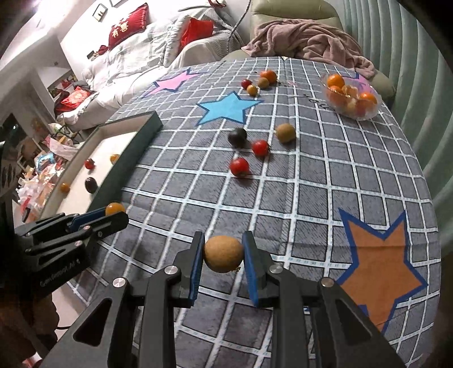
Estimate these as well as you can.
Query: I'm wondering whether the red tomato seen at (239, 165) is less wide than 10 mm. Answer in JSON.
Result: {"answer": false}
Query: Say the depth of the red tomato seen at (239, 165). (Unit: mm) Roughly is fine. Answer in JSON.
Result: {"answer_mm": 187}
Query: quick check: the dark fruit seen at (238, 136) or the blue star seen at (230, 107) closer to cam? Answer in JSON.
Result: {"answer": "dark fruit"}
